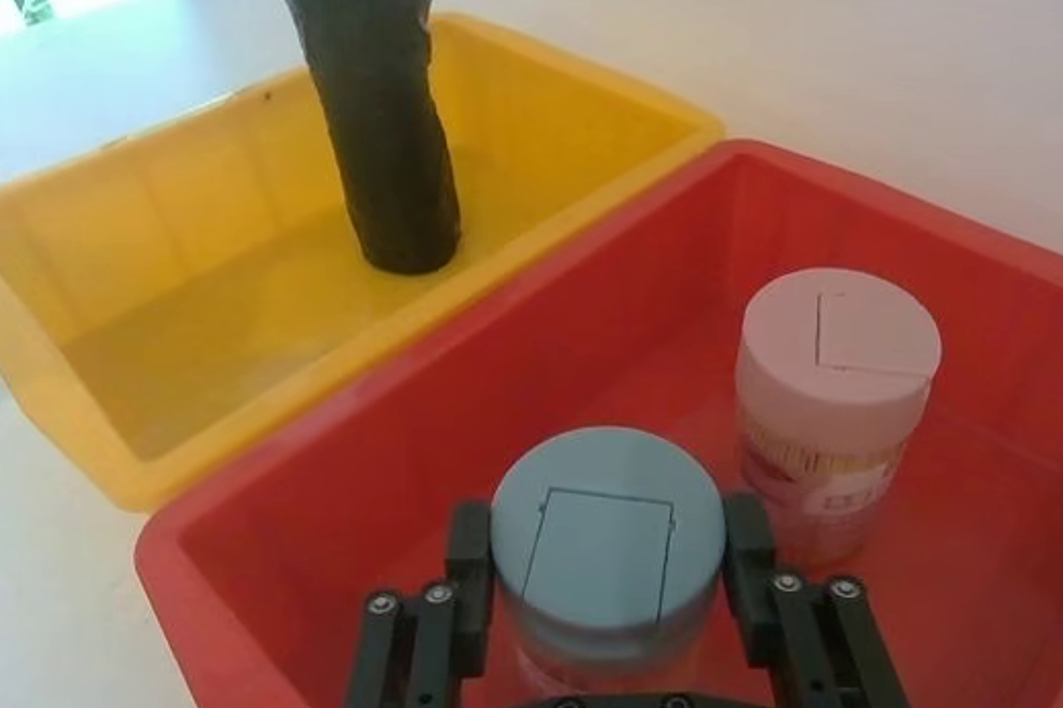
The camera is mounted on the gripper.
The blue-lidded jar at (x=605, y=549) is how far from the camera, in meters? Close to 0.160 meters.
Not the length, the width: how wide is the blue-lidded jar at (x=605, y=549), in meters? 0.046 meters
